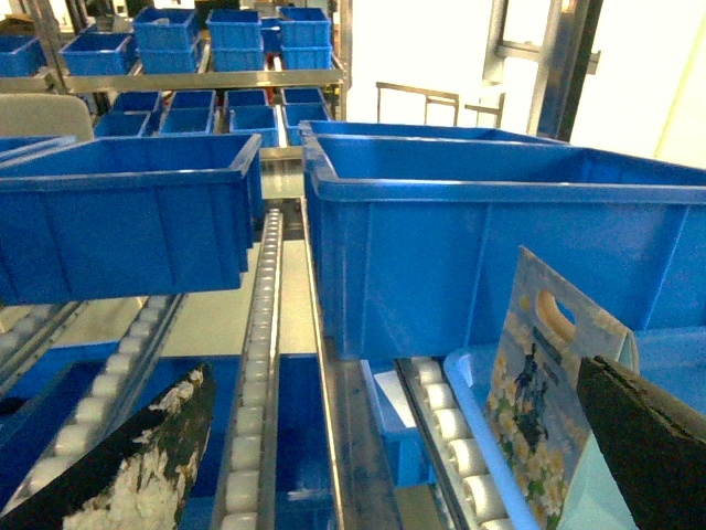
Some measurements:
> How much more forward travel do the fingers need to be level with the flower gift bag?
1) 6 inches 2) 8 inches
1
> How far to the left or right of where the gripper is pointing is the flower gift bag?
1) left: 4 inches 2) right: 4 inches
2
